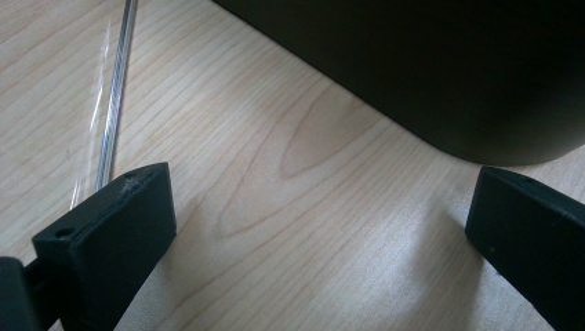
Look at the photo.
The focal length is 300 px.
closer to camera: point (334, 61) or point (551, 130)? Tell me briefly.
Between point (334, 61) and point (551, 130), the one closer to the camera is point (551, 130).
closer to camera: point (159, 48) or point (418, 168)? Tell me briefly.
Between point (159, 48) and point (418, 168), the one closer to the camera is point (418, 168).
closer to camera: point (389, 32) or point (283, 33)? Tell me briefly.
Between point (389, 32) and point (283, 33), the one closer to the camera is point (389, 32).
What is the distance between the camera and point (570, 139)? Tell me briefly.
Point (570, 139) sits 8.7 centimeters from the camera.
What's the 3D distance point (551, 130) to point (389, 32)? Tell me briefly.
As the crow flies, point (551, 130) to point (389, 32) is 5.2 centimeters.
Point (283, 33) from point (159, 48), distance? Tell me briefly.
distance from point (283, 33) to point (159, 48) is roughly 5.4 centimeters
